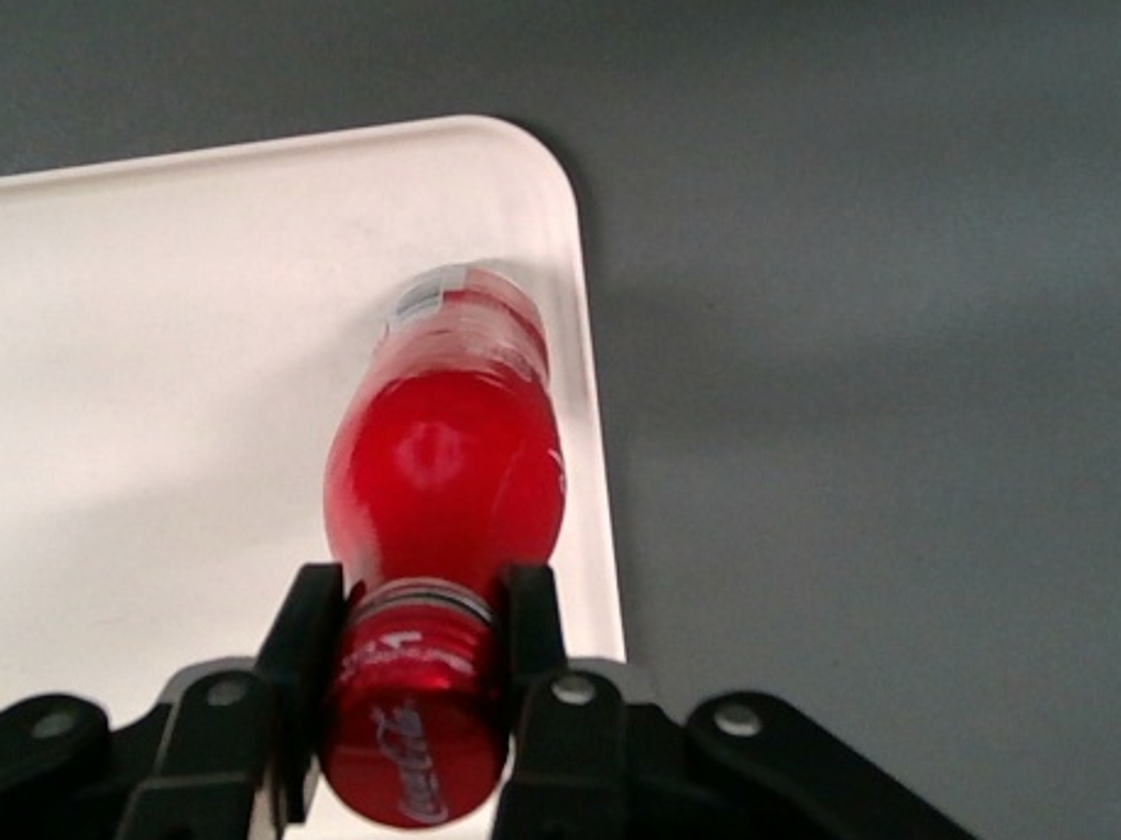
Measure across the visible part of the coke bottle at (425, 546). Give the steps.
Actual size: about 4.4 cm
Edges: (331, 546), (553, 548)
Size in the image = sqrt((553 - 331)^2 + (548 - 546)^2) = 222 px
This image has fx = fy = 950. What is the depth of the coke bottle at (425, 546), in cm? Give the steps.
Depth = focal length * actual size / size in the image = 950 * 4.4 / 222 = 18.8 cm
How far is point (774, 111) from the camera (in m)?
0.301
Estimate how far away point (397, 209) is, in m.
0.307
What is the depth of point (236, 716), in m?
0.105
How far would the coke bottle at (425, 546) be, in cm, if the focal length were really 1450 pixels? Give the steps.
Depth = focal length * actual size / size in the image = 1450 * 4.4 / 222 = 28.7 cm
